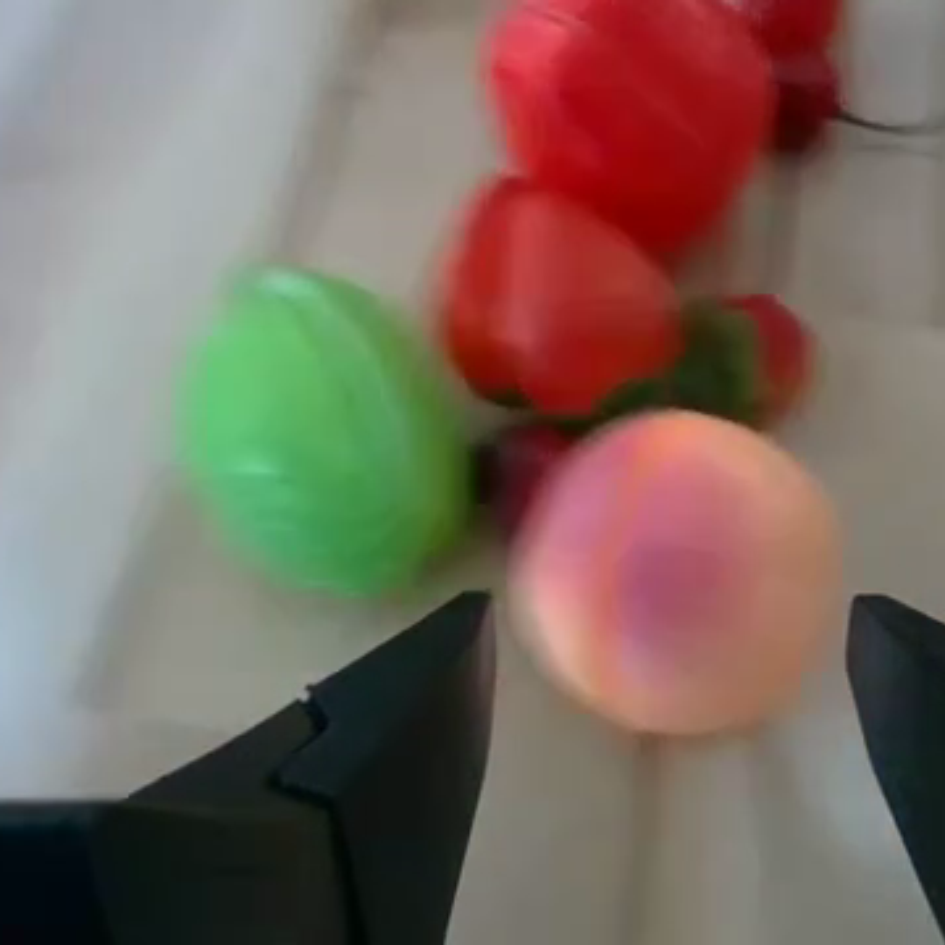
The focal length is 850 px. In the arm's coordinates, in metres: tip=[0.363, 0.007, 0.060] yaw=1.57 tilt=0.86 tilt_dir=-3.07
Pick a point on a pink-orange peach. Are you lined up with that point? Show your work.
Pink-orange peach: at (675, 602)
Going straight down, the gripper lands at: (677, 681)
Error right in the image ≈ 0.000 m
Error up in the image ≈ 0.010 m
Image right, in the arm's axes = (cos(yaw), sin(yaw)) = (cos(1.57), sin(1.57)) = (0.001, 1.000)
Image up, in the arm's axes = (-sin(yaw), cos(yaw)) = (-1.000, 0.001)
Move = error right × image right + error up × image up = 0.000 × (0.001, 1.000) + 0.010 × (-1.000, 0.001) = (-0.010, 0.000) m
Goal = tip + move = (0.363, 0.007) + (-0.010, 0.000) = (0.353, 0.007) m
Length of the move = √((-0.010)² + 0.000²) = 0.010 m
Lined up (within 0.02 m)? 0.010 < 0.02, so yes
